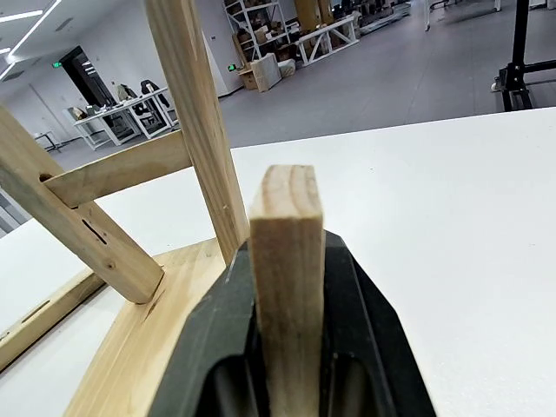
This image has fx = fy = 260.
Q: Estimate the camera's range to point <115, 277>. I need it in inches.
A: roughly 8.7 in
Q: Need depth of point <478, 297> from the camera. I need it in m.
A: roughly 0.168 m
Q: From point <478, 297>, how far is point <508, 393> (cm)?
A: roughly 5.7 cm
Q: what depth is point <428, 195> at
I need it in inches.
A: roughly 10.1 in
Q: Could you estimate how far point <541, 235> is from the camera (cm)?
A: roughly 18.5 cm
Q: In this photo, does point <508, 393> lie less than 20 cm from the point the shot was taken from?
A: yep
